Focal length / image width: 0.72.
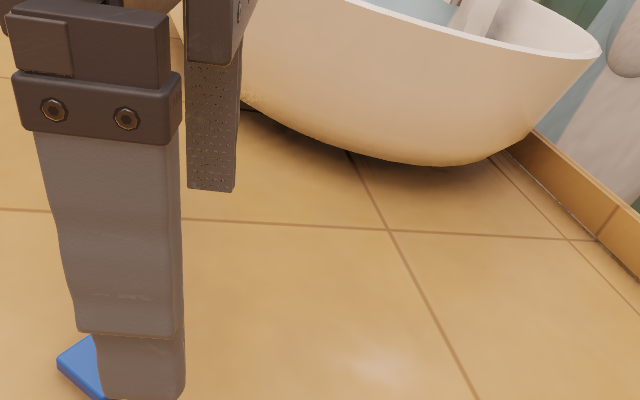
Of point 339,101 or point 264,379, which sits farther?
point 339,101

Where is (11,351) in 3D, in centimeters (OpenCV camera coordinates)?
(-15.2, 7.5, 23.1)

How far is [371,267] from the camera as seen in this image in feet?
1.160

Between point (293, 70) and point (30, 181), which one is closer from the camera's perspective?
point (30, 181)

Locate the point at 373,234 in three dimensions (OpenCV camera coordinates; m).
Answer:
(0.045, 0.029, 0.389)

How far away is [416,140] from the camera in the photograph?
16.15 inches

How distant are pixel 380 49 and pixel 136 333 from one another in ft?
0.948

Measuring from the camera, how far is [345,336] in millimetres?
292

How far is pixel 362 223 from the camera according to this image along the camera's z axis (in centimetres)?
39.8

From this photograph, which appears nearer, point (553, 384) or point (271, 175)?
point (553, 384)

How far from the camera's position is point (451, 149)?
1.397ft

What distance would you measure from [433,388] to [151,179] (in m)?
0.238

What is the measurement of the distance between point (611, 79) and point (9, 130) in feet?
3.400

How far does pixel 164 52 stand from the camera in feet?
0.288

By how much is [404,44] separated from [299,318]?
0.210 m

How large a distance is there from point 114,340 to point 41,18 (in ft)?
0.286

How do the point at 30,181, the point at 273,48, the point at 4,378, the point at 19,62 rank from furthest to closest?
the point at 273,48
the point at 30,181
the point at 4,378
the point at 19,62

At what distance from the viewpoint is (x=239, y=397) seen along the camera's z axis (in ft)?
0.792

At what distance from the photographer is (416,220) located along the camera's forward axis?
1.390 feet

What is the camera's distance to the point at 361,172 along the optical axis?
471 mm

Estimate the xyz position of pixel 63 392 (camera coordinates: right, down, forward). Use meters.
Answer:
(-0.121, 0.091, 0.221)

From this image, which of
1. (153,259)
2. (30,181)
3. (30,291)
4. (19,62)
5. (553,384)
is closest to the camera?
(19,62)

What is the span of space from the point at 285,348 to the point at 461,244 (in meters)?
0.205
